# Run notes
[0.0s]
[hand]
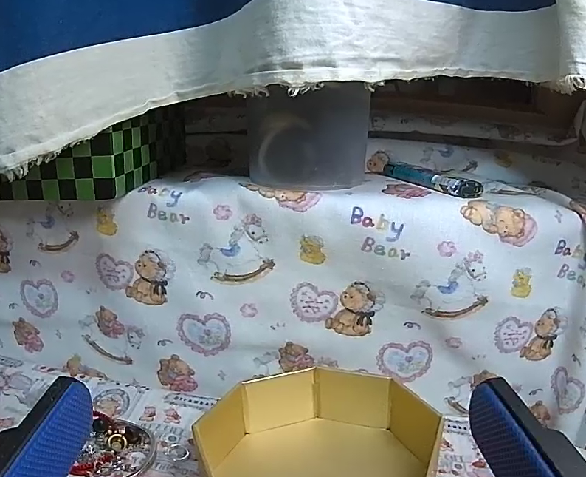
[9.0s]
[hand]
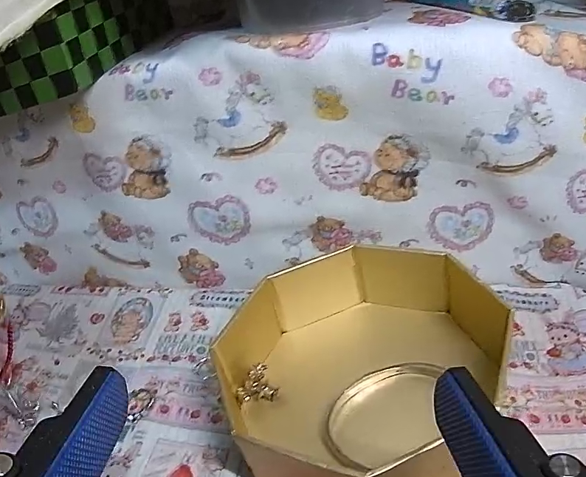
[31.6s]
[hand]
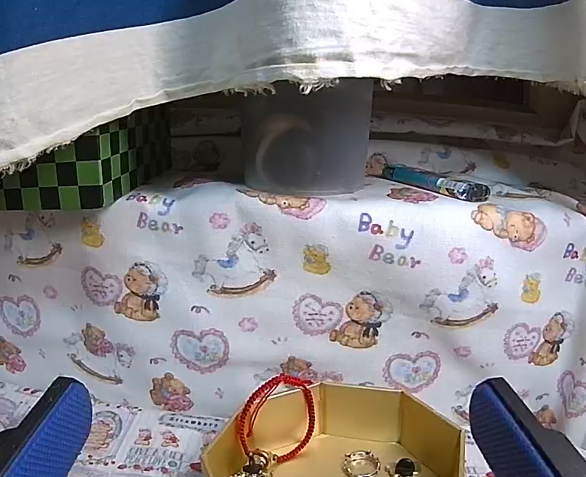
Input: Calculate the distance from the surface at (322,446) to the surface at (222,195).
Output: The distance separating the surface at (322,446) and the surface at (222,195) is roughly 0.157 m.
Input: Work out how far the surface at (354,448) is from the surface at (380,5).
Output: As the crow flies, the surface at (354,448) to the surface at (380,5) is 0.232 m.
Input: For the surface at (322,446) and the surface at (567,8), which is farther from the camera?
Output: Of the pair the surface at (322,446) and the surface at (567,8), the one farther out is the surface at (322,446).
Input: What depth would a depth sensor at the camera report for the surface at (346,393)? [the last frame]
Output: The distance between the lens and the surface at (346,393) is 0.248 m.
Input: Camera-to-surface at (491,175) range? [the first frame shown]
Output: The camera is separated from the surface at (491,175) by 0.335 m.
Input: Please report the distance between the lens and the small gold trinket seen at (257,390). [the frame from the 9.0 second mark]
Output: The small gold trinket seen at (257,390) appears at a camera distance of 0.202 m.
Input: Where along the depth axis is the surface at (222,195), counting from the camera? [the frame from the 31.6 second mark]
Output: The surface at (222,195) lies at roughly 0.248 m from the camera.
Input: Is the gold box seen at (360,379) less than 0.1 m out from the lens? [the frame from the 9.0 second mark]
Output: no
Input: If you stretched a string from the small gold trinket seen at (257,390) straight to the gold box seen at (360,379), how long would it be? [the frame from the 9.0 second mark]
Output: The actual distance between the small gold trinket seen at (257,390) and the gold box seen at (360,379) is close to 0.048 m.
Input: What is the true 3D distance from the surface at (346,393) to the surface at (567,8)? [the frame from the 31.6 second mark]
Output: The distance of the surface at (346,393) from the surface at (567,8) is about 0.253 m.
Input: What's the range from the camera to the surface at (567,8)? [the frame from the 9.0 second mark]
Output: The surface at (567,8) has a depth from the camera of 0.177 m.
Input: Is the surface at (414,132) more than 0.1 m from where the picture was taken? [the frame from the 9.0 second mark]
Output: yes
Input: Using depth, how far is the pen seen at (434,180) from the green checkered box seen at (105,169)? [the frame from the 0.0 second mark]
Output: As the crow flies, the pen seen at (434,180) to the green checkered box seen at (105,169) is 0.201 m.
